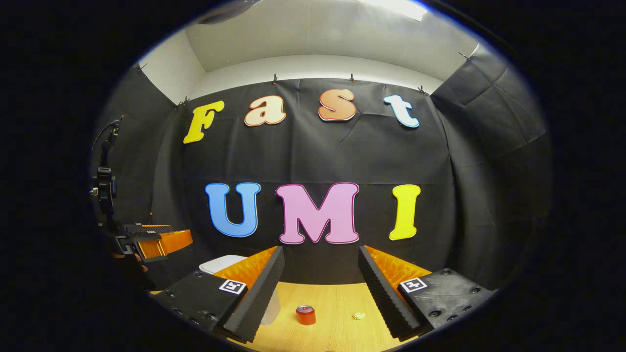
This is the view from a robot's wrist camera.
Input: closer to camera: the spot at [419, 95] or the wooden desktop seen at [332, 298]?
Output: wooden desktop seen at [332, 298]
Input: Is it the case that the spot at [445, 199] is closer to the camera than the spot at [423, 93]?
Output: yes
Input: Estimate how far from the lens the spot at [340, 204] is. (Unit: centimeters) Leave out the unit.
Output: 67.6
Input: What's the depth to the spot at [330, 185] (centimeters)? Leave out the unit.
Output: 68.9
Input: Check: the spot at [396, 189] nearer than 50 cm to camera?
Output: no
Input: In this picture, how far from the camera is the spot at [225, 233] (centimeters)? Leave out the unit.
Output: 66.3
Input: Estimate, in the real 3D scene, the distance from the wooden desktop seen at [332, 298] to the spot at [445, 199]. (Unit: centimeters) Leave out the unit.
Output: 86.5
